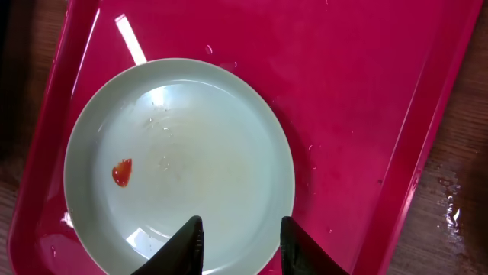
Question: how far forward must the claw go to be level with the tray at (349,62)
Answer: Close to 0.121m.

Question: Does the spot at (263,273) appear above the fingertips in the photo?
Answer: No.

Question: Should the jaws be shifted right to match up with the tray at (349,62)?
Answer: yes

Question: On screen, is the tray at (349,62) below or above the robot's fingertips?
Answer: The tray at (349,62) appears above the robot's fingertips in the image.

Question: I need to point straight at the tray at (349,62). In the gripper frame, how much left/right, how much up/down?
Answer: You'd move 0.081m right and 0.045m up.

